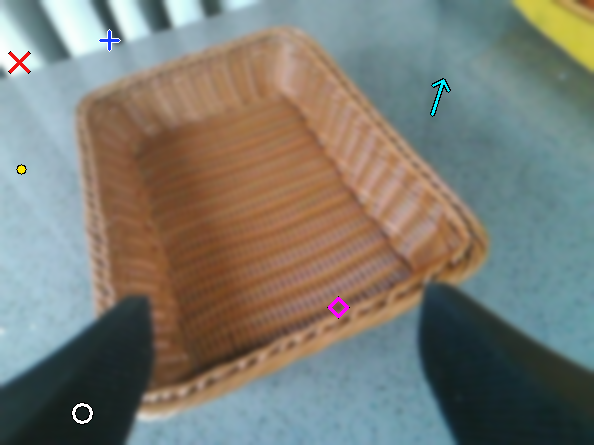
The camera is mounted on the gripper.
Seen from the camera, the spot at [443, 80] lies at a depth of 0.492 m.
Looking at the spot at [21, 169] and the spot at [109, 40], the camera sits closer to the spot at [21, 169].
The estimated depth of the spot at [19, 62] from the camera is 0.620 m.
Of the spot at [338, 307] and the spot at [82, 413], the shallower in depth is the spot at [82, 413].
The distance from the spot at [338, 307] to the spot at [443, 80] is 0.296 m.
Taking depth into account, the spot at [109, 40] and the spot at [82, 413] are 0.667 m apart.
